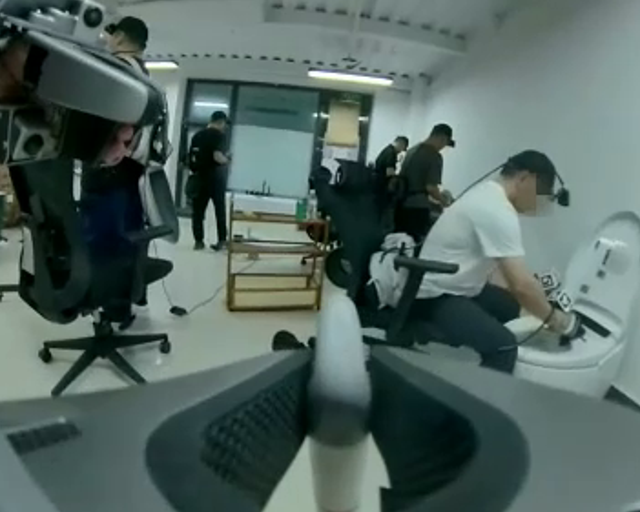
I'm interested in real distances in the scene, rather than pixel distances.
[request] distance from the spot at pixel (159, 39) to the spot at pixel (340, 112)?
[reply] 10.2 ft.
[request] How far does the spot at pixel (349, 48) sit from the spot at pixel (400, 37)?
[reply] 3.1 ft.
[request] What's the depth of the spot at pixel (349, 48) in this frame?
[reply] 10.2 ft.
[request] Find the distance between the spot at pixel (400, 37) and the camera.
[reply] 8.0 ft.
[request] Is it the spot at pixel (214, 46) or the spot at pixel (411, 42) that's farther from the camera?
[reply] The spot at pixel (214, 46).
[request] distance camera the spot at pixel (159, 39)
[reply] 10.0 ft.
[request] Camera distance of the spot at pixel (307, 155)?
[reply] 14.6 ft.
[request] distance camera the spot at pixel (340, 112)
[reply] 13.4 ft.
